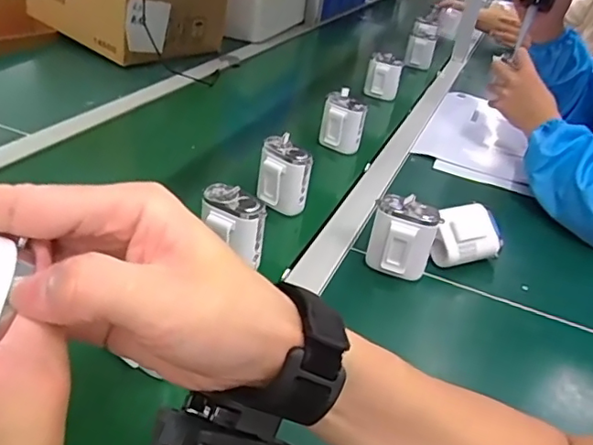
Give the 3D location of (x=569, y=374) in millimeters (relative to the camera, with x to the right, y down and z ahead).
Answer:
(294, 163, 605)

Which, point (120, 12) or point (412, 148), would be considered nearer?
point (412, 148)

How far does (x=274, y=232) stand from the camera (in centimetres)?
73.4

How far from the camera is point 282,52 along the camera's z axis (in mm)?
1358

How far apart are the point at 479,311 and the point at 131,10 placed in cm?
83.6

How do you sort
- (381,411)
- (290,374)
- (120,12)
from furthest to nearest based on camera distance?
(120,12)
(381,411)
(290,374)

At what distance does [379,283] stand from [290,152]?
0.636 ft

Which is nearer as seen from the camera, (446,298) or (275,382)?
(275,382)

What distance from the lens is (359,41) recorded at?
1424 mm

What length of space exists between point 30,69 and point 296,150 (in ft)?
2.340

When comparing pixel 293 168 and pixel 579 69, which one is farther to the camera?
pixel 579 69

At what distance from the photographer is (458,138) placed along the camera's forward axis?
1.031 m

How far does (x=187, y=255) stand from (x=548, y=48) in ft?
3.310

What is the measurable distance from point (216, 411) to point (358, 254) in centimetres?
43.7

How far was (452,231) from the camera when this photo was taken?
646mm

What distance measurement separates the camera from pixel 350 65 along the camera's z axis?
143.5 cm

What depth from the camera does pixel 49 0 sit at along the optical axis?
3.869 ft

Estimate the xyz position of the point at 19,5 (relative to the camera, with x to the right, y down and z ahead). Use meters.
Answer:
(-0.647, -0.508, 1.314)

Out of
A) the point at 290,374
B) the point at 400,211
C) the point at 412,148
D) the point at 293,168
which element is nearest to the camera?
the point at 290,374

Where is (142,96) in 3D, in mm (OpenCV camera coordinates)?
(-270, -220, 984)

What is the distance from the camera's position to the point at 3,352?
0.185 meters

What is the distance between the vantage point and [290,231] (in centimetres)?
73.7

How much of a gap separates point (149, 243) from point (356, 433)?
0.142 m
